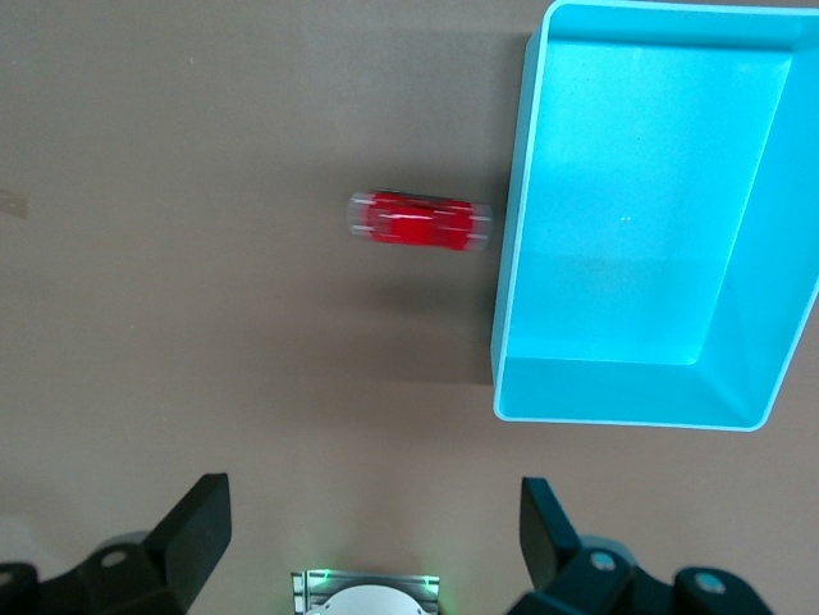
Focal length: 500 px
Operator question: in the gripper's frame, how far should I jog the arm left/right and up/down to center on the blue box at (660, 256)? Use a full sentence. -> The sideways and vertical offset from the gripper's axis to the blue box at (660, 256) is 25.4 centimetres to the right and 7.4 centimetres up.
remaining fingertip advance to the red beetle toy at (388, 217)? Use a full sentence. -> The approach depth from the fingertips to the red beetle toy at (388, 217) is about 28.2 centimetres.
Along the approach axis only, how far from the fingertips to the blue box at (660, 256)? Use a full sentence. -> Along the gripper's pointing direction, the blue box at (660, 256) lies ahead of the fingertips by 32.1 centimetres.
